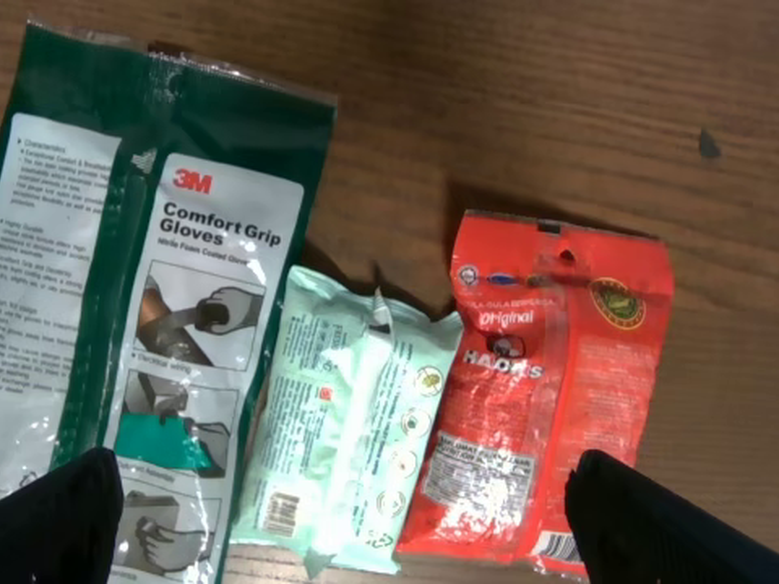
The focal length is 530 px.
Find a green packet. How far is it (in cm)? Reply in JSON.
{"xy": [364, 354], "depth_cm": 22.5}
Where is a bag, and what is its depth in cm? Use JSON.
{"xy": [163, 151], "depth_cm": 22.7}
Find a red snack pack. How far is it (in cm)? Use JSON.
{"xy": [562, 286], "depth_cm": 23.2}
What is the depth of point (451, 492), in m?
0.230
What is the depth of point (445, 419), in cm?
23.0
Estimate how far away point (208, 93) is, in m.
0.233
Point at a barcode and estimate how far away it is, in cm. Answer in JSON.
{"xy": [281, 511], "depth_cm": 23.0}
